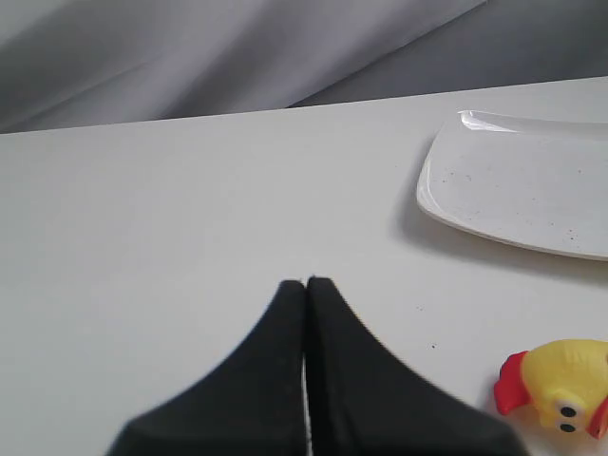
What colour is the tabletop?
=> White
What is the Euclidean distance between the spot at (531,107) and the plate at (522,185)? Report lengths in metres.
=> I get 0.205 m.
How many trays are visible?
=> One
Need depth of the spot at (41,53) from the camera. Report lengths in metres.
=> The spot at (41,53) sits about 0.782 m away.
Under 0.3 m from the camera, the spot at (531,107)? Answer yes or no.
=> no
Give me the range from the camera to the plate at (522,185). Report lengths in metres.
=> Somewhere near 0.443 m.
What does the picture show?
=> A white table with a pale tray at the upper right, a yellow and red toy at the lower right, and a dark gripper at the bottom.
